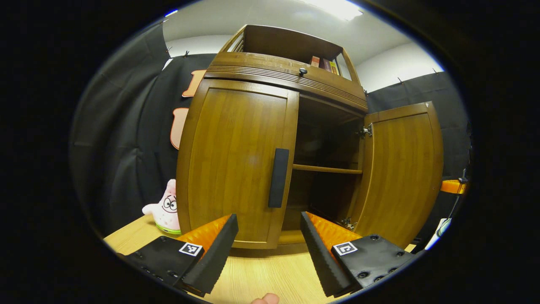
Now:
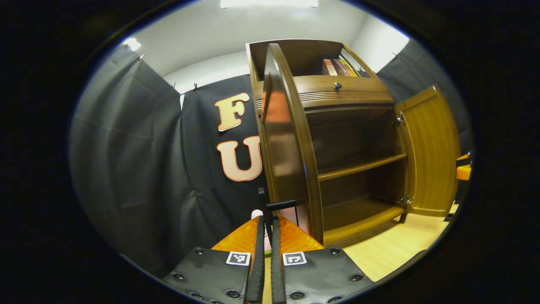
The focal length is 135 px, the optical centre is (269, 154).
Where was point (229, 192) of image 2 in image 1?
[168, 160]
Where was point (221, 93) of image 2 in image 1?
[203, 65]
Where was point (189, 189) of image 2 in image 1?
[133, 146]
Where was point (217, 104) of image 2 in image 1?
[193, 72]
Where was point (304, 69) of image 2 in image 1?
hidden
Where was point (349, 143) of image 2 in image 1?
[303, 144]
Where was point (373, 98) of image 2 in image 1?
[342, 97]
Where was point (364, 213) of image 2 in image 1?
[292, 222]
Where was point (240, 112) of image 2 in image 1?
hidden
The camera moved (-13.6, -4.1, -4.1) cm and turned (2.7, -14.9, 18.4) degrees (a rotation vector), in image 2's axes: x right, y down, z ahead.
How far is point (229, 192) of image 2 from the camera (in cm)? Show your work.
In image 1: (168, 160)
Lens distortion: too large to triangulate
Estimated depth ≈ 86.2 cm
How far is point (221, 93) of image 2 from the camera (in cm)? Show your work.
In image 1: (203, 65)
Lens distortion: too large to triangulate
Estimated depth ≈ 95.7 cm
